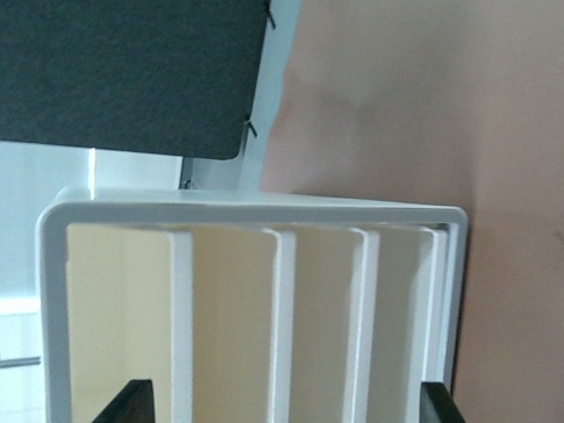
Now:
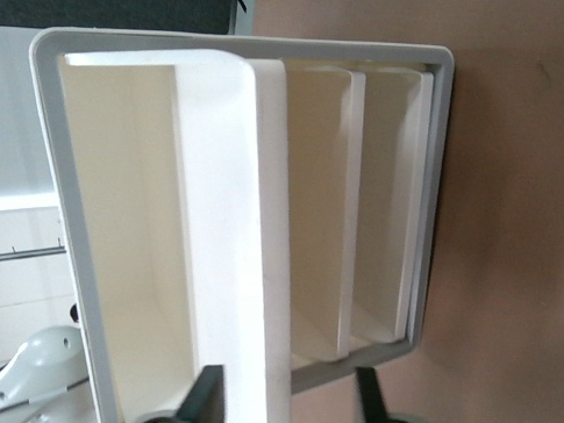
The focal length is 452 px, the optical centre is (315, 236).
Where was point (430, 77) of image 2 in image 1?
[443, 235]
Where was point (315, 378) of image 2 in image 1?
out of view
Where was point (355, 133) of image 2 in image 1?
[368, 291]
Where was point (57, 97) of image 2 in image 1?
[60, 264]
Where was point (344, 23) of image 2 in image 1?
[354, 171]
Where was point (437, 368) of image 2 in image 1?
out of view
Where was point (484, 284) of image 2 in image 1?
out of view
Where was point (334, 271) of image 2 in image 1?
out of view
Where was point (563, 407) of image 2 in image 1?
out of view
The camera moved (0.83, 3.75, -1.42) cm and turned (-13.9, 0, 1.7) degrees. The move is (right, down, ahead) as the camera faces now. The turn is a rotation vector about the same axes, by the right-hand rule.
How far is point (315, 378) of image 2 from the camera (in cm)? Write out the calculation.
Match in image 1: out of view, so can't triangulate
Depth ≈ 39.4 cm
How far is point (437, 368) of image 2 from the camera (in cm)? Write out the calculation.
Match in image 1: out of view, so can't triangulate
Depth ≈ 42.9 cm
